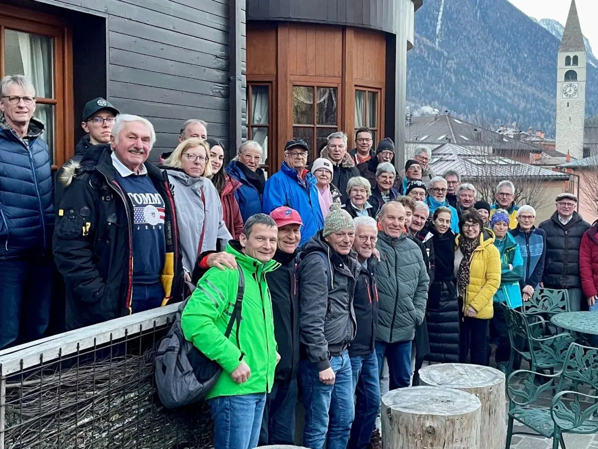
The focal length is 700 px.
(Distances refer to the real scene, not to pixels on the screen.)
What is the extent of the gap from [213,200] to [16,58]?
1.88m

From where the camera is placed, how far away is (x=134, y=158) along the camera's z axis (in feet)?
12.9

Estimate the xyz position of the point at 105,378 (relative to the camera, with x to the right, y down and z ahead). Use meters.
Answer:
(-0.97, 0.77, 3.47)

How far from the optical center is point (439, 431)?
14.4 ft

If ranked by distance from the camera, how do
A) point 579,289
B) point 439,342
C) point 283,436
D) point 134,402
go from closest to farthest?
point 134,402 → point 283,436 → point 439,342 → point 579,289

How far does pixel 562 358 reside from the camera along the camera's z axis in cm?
611

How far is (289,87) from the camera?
9462mm

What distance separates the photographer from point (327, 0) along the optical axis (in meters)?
9.44

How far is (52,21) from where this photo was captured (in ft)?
17.3

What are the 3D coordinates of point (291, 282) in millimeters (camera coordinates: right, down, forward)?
(-48, 351, 4270)

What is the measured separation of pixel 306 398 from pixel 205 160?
1678 millimetres

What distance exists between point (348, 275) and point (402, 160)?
6.68 metres

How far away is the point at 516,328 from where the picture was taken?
6788 mm

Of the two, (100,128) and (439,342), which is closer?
(100,128)

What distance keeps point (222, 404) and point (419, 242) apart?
3044 mm

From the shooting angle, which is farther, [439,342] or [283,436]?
[439,342]

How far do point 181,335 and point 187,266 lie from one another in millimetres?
681

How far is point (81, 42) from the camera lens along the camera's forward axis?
5614 mm

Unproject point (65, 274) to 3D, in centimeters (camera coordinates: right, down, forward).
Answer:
(-125, 27, 371)

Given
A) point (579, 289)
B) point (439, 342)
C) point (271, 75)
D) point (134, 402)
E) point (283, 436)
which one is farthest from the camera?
point (271, 75)

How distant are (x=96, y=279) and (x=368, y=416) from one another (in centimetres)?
247

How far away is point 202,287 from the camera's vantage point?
12.1 ft

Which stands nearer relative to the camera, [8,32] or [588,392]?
[8,32]
